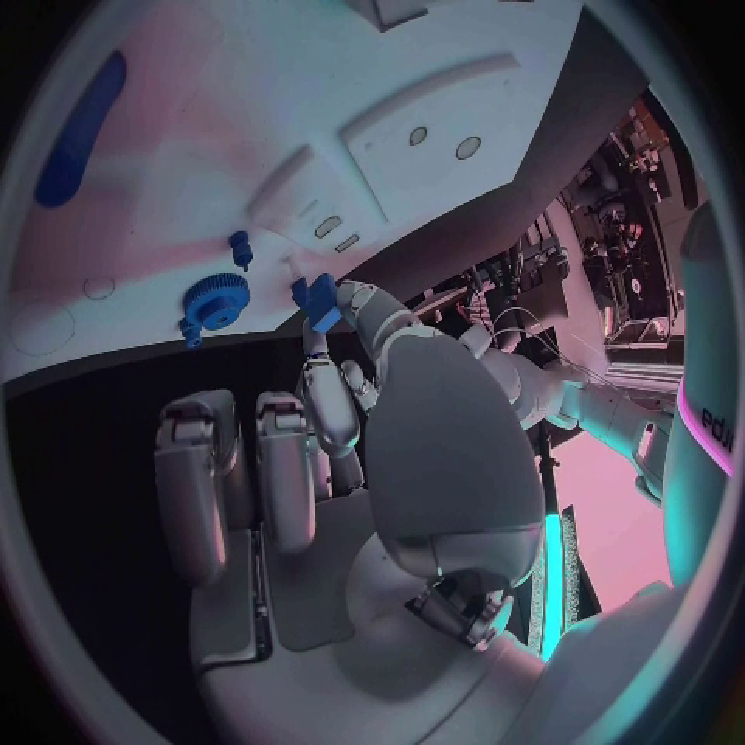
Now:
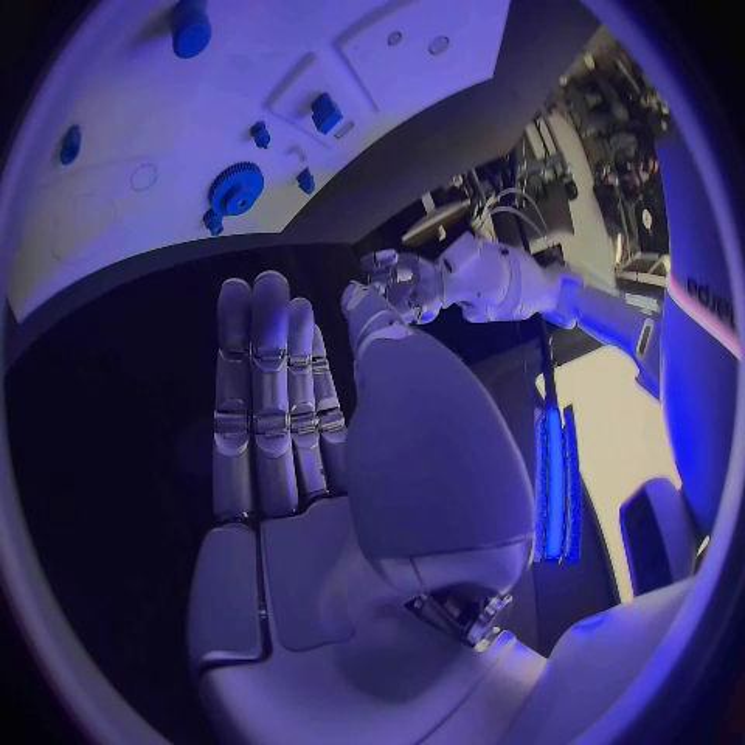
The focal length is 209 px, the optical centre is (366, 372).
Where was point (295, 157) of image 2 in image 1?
[288, 268]
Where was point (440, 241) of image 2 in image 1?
[437, 322]
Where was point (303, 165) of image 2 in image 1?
[298, 275]
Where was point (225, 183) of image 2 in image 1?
[201, 297]
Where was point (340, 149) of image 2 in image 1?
[341, 262]
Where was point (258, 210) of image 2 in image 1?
[246, 315]
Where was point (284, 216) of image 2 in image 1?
[277, 319]
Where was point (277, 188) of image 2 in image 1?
[267, 296]
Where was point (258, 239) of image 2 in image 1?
[248, 336]
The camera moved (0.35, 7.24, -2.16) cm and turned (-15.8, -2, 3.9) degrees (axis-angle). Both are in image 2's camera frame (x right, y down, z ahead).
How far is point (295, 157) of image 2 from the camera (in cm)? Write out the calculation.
Match in image 1: (288, 268)
Lens distortion: too large to triangulate
Estimated depth ≈ 18.3 cm
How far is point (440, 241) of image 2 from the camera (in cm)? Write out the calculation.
Match in image 1: (437, 322)
Lens distortion: too large to triangulate
Estimated depth ≈ 191.2 cm
